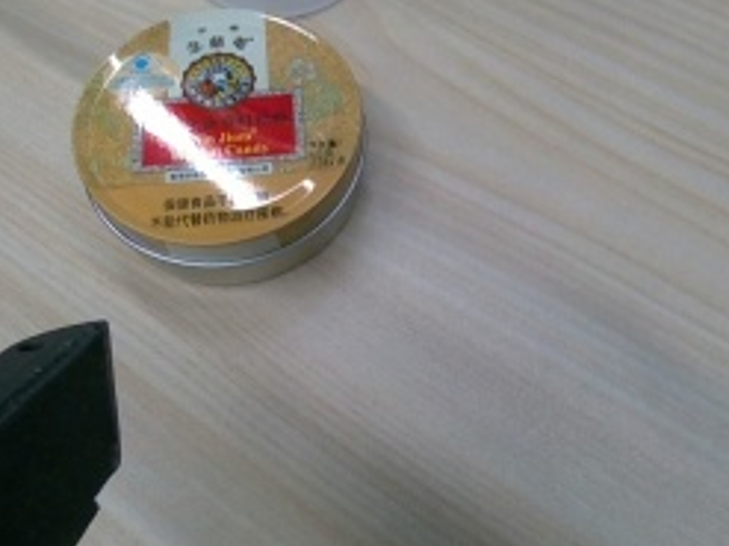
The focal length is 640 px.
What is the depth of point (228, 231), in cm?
14.1
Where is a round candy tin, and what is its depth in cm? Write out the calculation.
Pixel: (216, 128)
Opposite edges: (75, 146), (361, 146)
Size in pixels = 361 - 75 = 286 px
Real size ≈ 6.7 cm
Distance from the camera = focal length × real size / size in pixels = 640 × 6.7 / 286 = 15.0 cm
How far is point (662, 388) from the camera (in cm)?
15.2
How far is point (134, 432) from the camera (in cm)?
14.8
